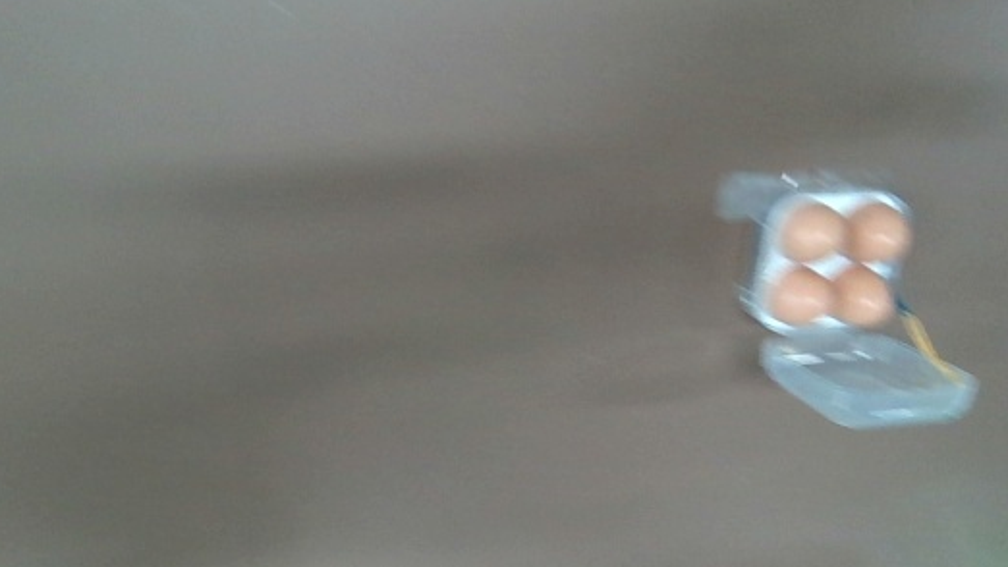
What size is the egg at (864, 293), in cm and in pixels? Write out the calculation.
Real span ≈ 4.3 cm
Edge pixels: (864, 267), (864, 326)
Span in pixels = 326 - 267 = 59 px
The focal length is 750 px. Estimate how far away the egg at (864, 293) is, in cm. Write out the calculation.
Distance from the camera = focal length * real span / span in pixels = 750 * 4.3 / 59 = 54.7 cm
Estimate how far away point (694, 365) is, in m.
0.58
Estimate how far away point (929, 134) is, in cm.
53.4
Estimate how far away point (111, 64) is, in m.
0.41
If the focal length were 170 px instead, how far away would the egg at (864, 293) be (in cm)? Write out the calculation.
Distance from the camera = focal length * real span / span in pixels = 170 * 4.3 / 59 = 12.4 cm
